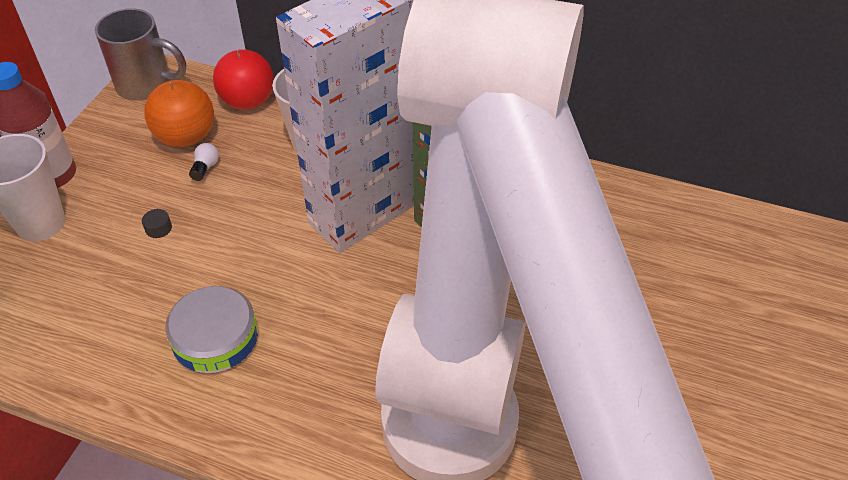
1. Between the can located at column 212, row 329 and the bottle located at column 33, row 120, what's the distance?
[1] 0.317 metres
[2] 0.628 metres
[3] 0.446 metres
[1]
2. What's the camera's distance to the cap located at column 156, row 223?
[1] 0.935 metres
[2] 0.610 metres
[1]
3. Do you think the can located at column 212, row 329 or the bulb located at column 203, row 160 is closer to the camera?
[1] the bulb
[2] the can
[2]
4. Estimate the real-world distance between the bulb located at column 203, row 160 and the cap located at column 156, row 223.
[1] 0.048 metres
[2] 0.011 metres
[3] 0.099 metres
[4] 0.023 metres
[3]
